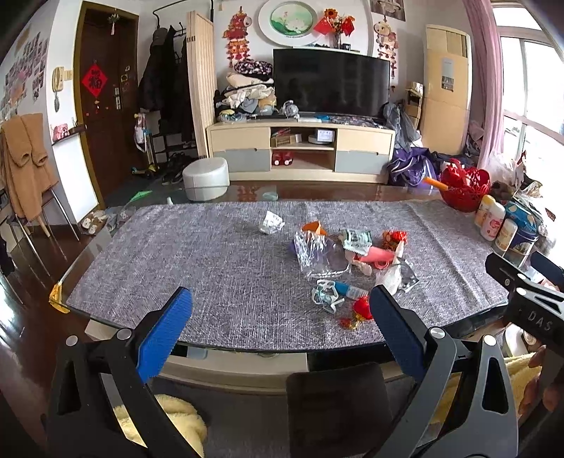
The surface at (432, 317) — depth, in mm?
264 millimetres
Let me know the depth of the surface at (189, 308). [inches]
4.0 inches
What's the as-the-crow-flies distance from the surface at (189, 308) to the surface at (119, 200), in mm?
2039 millimetres
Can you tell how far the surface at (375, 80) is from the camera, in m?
1.545 metres
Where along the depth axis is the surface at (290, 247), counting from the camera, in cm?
42.1 centimetres
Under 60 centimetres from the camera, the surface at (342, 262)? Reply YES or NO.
YES
